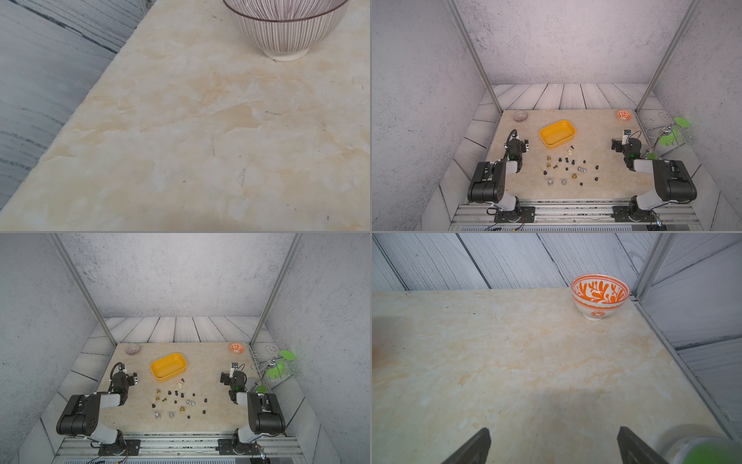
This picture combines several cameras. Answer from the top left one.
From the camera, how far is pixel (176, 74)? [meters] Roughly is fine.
The camera is 0.29 meters from pixel (176, 74).
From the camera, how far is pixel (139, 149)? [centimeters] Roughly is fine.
Roughly 24 centimeters from the viewpoint.
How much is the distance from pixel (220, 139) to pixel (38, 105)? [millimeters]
Straight line: 250 millimeters.
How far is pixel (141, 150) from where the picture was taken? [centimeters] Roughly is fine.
Depth: 24 centimeters.
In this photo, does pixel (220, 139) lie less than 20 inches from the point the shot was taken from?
Yes.
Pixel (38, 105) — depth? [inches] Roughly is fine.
The depth is 15 inches.
